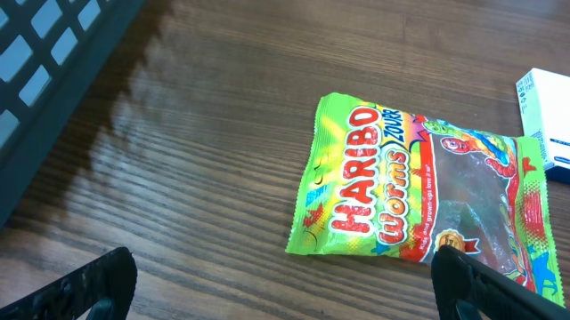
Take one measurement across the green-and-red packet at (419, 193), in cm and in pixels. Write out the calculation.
Physical span ≈ 17.7 cm
Edge pixels: (304, 171), (548, 218)
Span in pixels = √((548 − 304)² + (218 − 171)²) = 248 px
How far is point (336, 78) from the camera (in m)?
0.273
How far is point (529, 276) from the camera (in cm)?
17.6
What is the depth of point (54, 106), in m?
0.203
